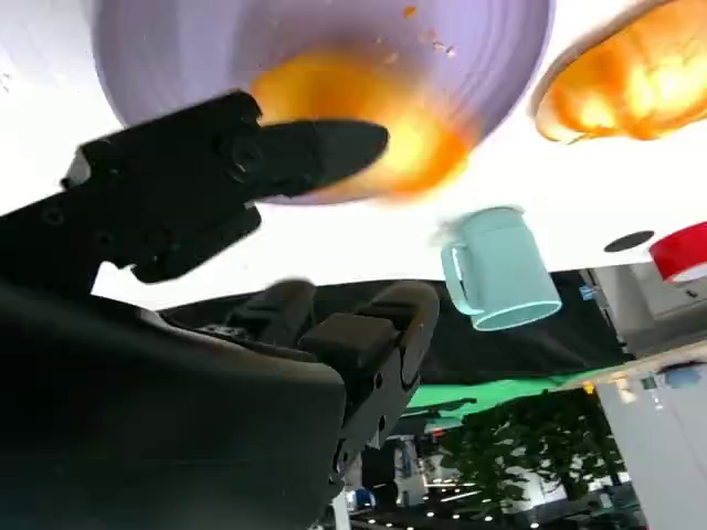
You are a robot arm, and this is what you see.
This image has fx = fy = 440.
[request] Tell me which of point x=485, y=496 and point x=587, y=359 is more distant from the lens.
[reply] Point x=485, y=496
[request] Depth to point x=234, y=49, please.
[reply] 0.195 m
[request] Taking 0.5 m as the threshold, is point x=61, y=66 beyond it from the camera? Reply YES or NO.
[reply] NO
